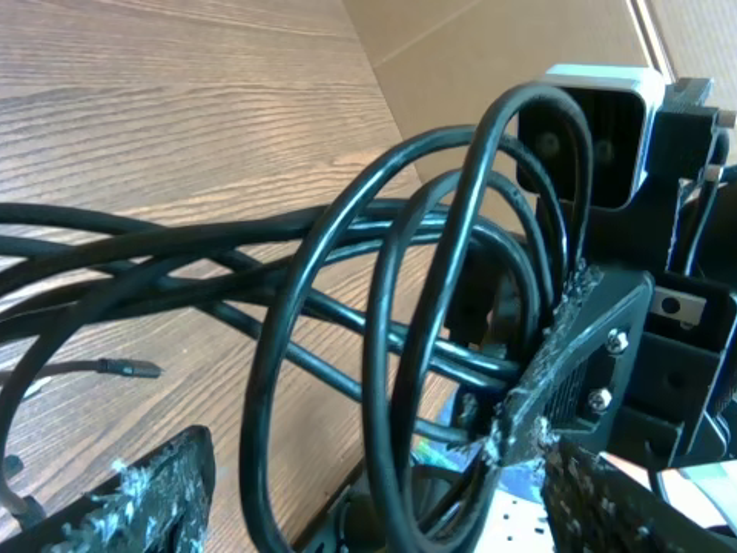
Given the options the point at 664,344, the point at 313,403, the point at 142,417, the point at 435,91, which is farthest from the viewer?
the point at 435,91

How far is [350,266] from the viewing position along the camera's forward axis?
0.713 m

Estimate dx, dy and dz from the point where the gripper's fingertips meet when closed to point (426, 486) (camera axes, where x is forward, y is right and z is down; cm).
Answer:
(36.3, 5.1, 16.0)

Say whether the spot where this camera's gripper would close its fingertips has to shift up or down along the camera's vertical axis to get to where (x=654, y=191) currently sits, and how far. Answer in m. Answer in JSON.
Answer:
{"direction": "up", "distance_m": 0.063}

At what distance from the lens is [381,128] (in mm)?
898

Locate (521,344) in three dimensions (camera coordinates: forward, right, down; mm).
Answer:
(140, 43, 19)

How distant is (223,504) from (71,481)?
135 millimetres

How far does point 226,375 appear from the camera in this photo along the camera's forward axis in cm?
50.2

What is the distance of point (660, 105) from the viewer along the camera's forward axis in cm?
15.0

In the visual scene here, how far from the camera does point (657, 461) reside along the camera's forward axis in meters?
0.170

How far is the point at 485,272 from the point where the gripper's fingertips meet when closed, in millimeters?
113

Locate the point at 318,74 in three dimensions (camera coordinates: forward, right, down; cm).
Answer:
(78.9, -7.8, -31.8)

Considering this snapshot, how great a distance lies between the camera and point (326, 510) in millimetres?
547

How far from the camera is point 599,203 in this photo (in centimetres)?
17.1

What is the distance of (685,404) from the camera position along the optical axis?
16.9 centimetres

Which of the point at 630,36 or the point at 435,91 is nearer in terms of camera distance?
the point at 630,36

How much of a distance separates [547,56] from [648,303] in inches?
29.60

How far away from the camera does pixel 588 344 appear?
0.143 metres

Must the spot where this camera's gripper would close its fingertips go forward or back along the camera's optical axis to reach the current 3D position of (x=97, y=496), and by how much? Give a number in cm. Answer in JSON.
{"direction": "back", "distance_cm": 3.0}

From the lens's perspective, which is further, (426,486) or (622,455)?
(426,486)

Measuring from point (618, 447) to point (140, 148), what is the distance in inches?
19.23

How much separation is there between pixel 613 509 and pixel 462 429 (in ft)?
0.207

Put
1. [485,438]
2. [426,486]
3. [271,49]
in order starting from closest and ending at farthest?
[485,438] < [426,486] < [271,49]

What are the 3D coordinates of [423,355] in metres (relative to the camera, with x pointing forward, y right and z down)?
(0.091, 0.010, 0.014)

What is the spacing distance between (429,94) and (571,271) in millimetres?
808

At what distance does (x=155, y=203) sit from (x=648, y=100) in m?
0.456

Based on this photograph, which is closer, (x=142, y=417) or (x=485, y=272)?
(x=485, y=272)
